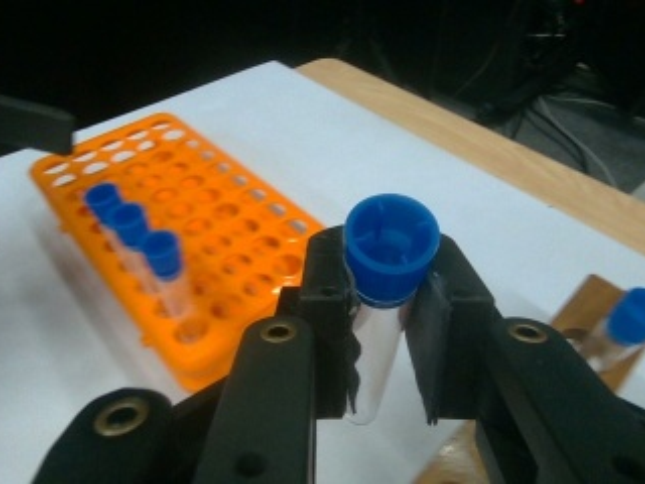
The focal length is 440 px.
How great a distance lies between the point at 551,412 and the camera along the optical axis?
5.1 centimetres

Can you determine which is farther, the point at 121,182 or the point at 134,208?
the point at 121,182

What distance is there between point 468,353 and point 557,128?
1.810m

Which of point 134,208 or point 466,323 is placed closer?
point 466,323

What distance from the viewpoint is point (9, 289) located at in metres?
0.319

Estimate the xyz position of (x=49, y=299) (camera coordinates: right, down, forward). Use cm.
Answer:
(-19.2, 4.1, 31.2)

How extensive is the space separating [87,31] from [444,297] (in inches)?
42.14

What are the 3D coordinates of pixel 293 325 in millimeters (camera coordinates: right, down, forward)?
(-5, 13, 70)

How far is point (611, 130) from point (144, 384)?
1.850m

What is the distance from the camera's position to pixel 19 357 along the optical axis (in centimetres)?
28.0

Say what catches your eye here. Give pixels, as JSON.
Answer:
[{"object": "blue-capped tube", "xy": [381, 303]}]

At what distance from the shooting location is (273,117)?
1.579 ft

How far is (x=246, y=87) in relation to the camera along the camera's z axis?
0.532 m

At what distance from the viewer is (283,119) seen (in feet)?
1.571

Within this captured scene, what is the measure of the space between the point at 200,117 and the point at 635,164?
1538 mm

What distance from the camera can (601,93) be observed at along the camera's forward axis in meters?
1.763

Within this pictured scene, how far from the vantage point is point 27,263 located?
336mm

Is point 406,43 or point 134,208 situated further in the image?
point 406,43
